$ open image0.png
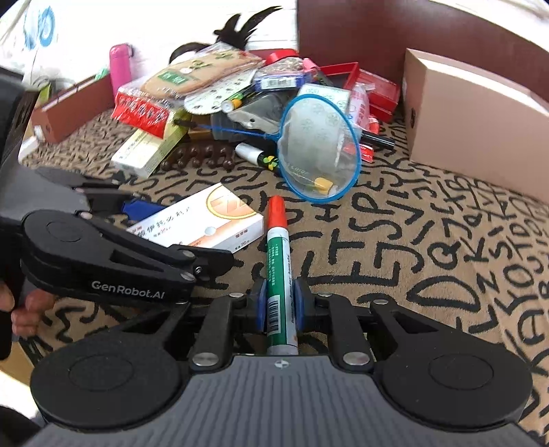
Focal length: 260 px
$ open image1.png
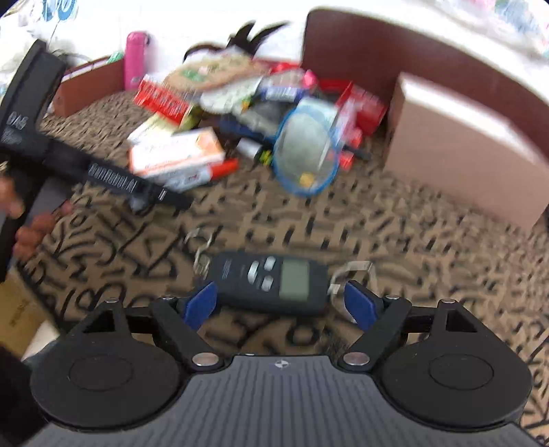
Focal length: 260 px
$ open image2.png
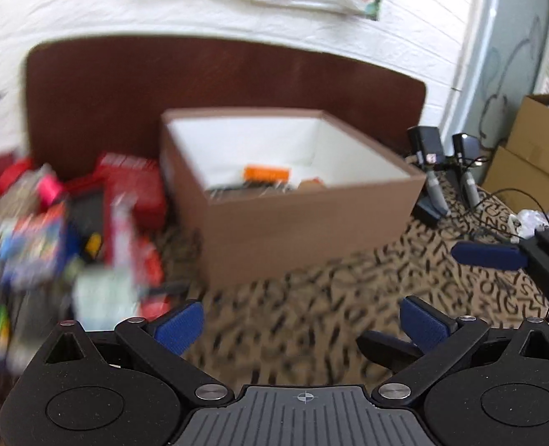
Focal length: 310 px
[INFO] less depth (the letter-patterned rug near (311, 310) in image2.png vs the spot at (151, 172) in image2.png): The letter-patterned rug near (311, 310) in image2.png
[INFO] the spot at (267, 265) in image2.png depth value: 331 mm
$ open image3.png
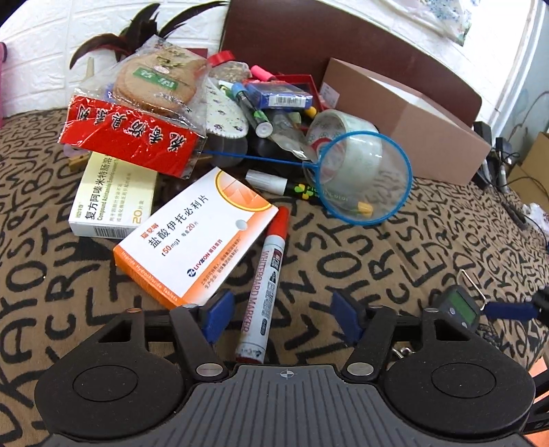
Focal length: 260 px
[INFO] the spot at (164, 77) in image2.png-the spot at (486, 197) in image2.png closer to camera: The spot at (164, 77) in image2.png
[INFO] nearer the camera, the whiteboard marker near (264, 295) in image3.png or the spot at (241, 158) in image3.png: The whiteboard marker near (264, 295) in image3.png
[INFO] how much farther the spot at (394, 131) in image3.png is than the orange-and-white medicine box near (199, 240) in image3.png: 153 mm
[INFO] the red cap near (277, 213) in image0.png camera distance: 190 mm
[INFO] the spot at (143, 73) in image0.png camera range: 573 mm
